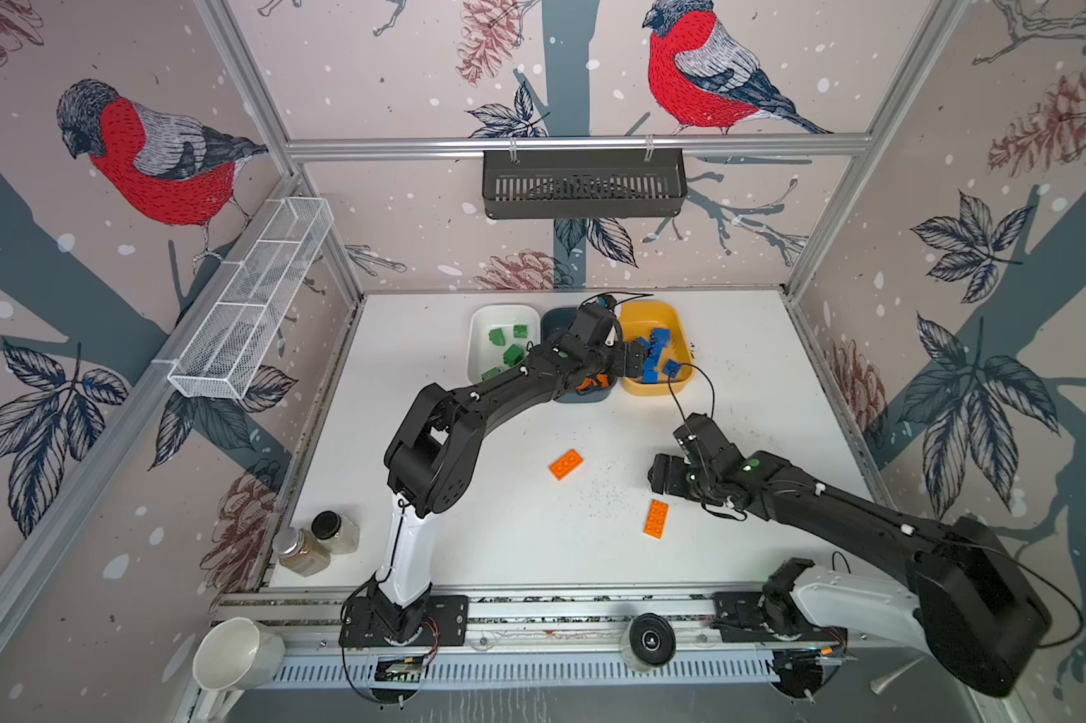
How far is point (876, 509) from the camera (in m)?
0.506
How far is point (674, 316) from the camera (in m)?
1.100
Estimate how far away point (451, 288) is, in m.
1.271
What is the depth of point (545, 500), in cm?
88.3
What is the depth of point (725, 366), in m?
1.075
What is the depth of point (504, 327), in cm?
112.4
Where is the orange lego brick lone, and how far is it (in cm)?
(658, 512), 85.6 cm
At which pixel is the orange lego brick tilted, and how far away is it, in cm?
(570, 461), 92.0 cm
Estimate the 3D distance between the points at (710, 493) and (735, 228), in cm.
69.8
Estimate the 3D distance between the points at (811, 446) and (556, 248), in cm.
73.3
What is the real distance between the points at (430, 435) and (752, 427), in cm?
70.2
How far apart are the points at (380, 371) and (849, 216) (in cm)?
113.8
